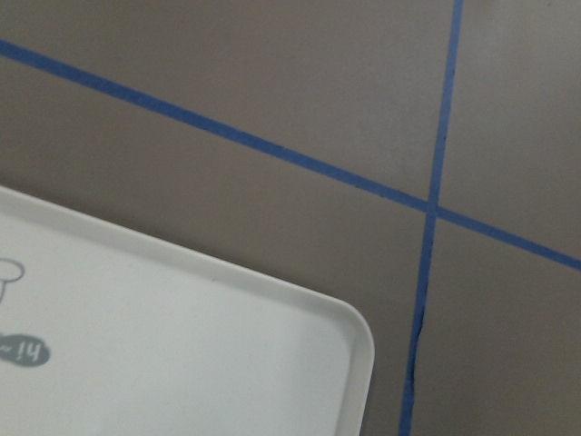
| d(point 195,377, point 312,325) (cm) | 8.2 |
| viewer distance to point 34,15 (cm) | 26.1 |
| point 94,302 camera distance (cm) | 24.2 |
| depth at point 306,387 (cm) | 27.5 |
| range to point 108,81 (cm) | 27.0 |
| point 195,377 distance to camera (cm) | 25.3 |
